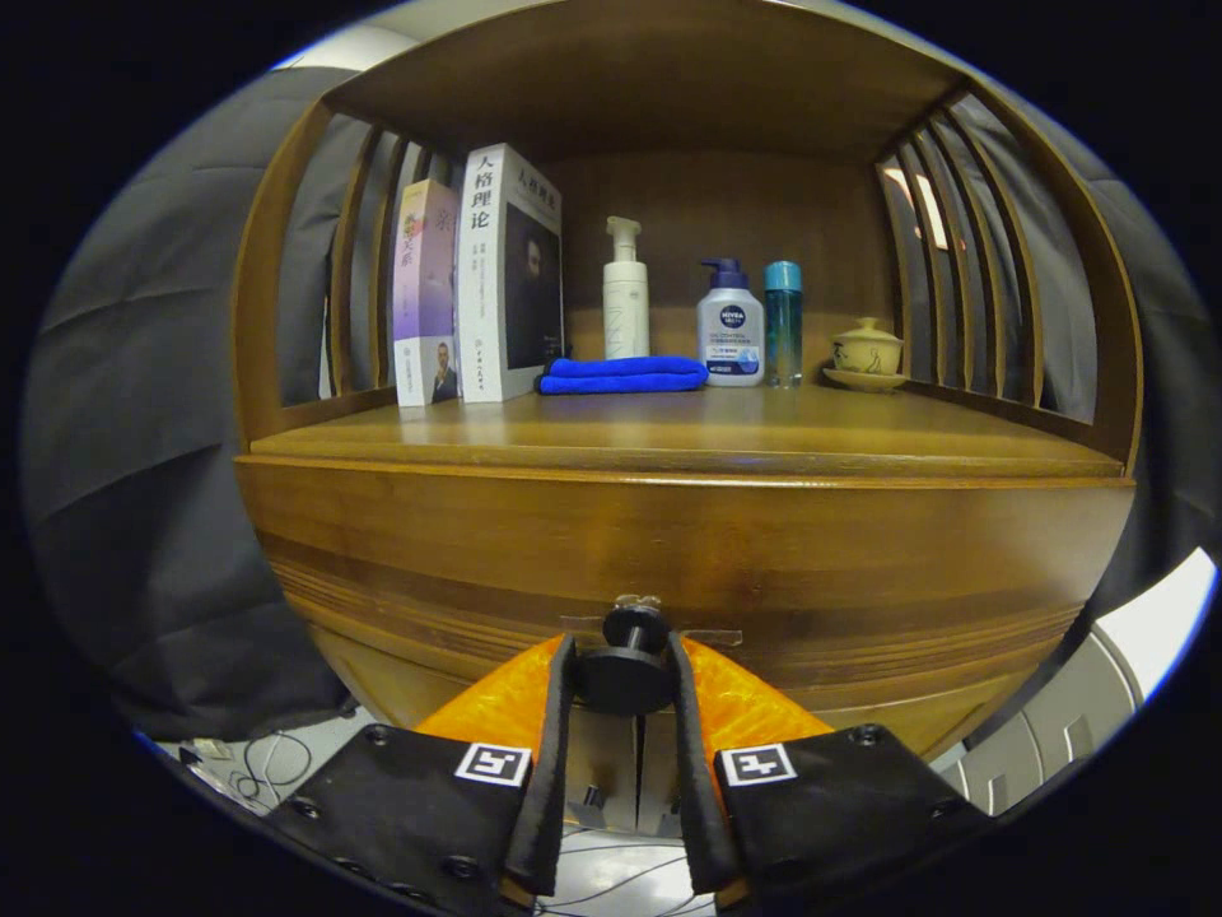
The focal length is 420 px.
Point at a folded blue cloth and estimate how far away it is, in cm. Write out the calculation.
Location: (623, 373)
Edge pixels: (542, 377), (706, 373)
Span in pixels = sqrt((706 - 542)**2 + (377 - 373)**2) = 164 px
Real span ~ 13.3 cm
Depth = focal length * real span / span in pixels = 420 * 13.3 / 164 = 34.1 cm
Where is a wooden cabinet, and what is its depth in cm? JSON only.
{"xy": [684, 549], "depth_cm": 14.6}
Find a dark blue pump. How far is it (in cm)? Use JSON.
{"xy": [731, 325], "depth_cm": 34.3}
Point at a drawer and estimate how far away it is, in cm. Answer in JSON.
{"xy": [684, 599], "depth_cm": 15.2}
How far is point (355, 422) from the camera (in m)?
0.249
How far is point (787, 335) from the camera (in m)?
0.357
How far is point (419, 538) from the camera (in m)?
0.166
